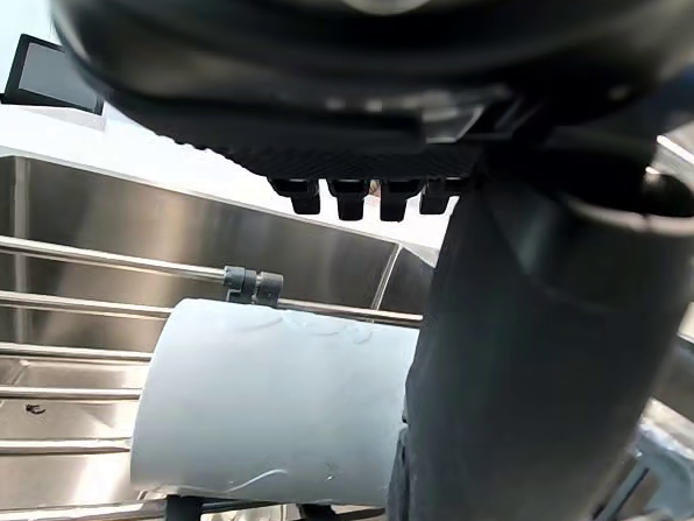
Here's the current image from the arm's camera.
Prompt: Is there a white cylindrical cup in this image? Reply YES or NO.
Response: YES.

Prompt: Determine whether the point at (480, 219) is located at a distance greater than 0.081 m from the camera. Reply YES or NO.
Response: NO.

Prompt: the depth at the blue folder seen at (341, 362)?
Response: I can't see the blue folder here.

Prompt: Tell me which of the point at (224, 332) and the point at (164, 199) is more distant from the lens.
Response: The point at (164, 199).

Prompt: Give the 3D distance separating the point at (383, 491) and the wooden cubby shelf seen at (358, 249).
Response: I can't tell, because I don't see any wooden cubby shelf.

